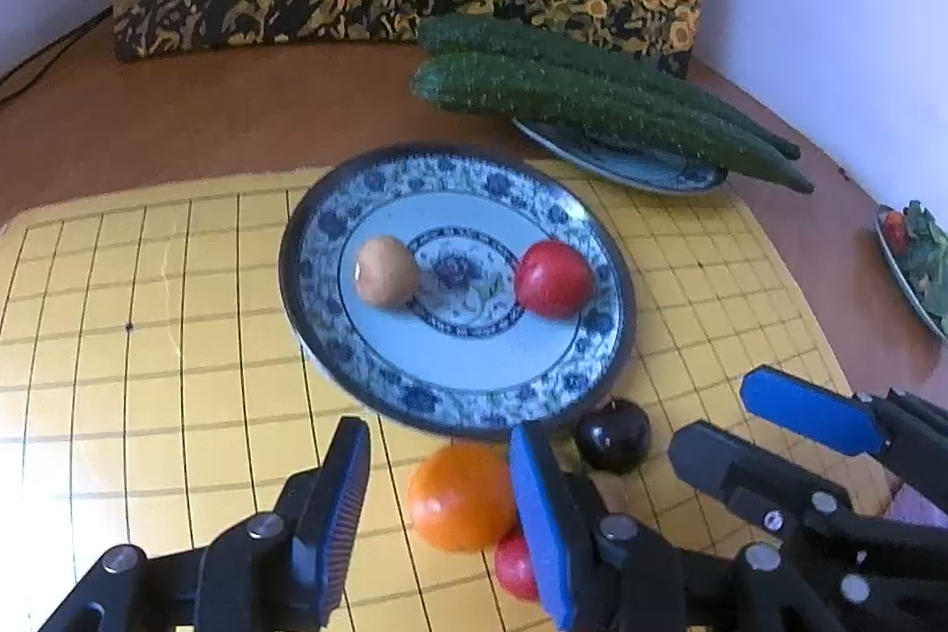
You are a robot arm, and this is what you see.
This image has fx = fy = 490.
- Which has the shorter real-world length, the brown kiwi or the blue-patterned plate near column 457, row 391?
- the brown kiwi
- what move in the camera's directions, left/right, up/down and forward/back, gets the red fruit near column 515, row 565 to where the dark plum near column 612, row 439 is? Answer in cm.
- 3.7 cm to the right / 3.0 cm up / 2.9 cm forward
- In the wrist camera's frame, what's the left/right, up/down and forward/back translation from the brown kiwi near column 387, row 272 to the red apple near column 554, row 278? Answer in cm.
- 6.3 cm to the right / 0.2 cm down / 0.8 cm forward
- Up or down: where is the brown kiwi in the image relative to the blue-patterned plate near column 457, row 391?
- up
